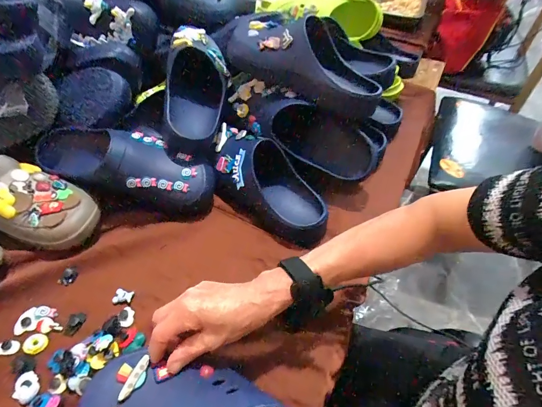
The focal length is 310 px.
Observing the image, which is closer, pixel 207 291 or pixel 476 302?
pixel 207 291

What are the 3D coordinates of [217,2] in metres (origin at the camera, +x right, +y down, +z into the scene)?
(-0.115, -0.430, 0.668)

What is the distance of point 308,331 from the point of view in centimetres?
39.8

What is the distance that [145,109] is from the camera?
615mm

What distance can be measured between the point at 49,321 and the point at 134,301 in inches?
4.02

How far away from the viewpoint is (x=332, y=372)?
0.39 m

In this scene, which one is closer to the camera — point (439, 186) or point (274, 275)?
point (274, 275)

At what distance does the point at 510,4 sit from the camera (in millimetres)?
1234

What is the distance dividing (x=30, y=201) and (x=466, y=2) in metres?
1.59

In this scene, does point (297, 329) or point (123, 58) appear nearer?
point (297, 329)

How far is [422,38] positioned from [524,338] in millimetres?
1103

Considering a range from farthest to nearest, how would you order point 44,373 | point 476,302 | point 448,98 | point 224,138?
point 448,98 > point 476,302 > point 224,138 > point 44,373

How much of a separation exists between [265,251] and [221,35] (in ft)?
1.72

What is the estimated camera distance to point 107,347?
1.226ft

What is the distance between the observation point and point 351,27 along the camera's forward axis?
858 mm

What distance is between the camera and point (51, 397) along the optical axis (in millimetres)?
346

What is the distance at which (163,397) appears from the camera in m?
0.30

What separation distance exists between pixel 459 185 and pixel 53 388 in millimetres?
933

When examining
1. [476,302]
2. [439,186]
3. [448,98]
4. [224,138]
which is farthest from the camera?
[448,98]

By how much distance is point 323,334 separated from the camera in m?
0.40

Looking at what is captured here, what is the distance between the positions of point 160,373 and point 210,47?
535 millimetres

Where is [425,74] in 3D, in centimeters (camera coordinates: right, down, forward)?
(44.2, -36.7, 88.8)

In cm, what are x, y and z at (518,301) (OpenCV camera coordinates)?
(20.6, 8.1, 25.9)
